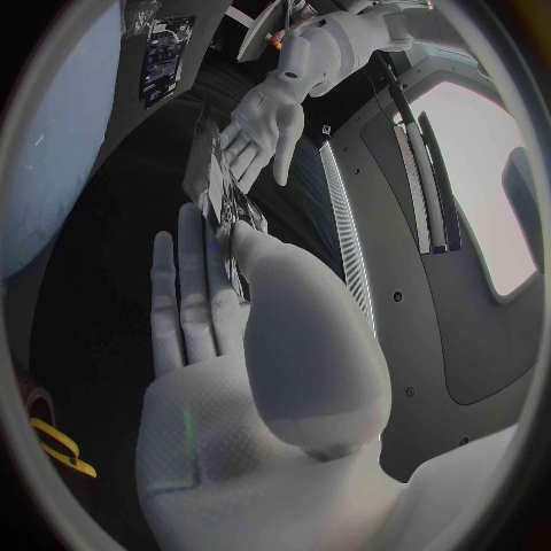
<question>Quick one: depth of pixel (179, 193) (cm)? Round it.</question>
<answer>63 cm</answer>
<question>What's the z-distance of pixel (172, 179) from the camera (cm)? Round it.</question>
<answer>62 cm</answer>
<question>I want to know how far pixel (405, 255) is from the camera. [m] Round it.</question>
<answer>1.03 m</answer>
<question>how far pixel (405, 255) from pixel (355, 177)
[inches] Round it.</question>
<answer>43 in</answer>
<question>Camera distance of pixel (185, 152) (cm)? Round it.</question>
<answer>70 cm</answer>
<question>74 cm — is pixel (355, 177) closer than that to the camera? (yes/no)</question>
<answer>No</answer>
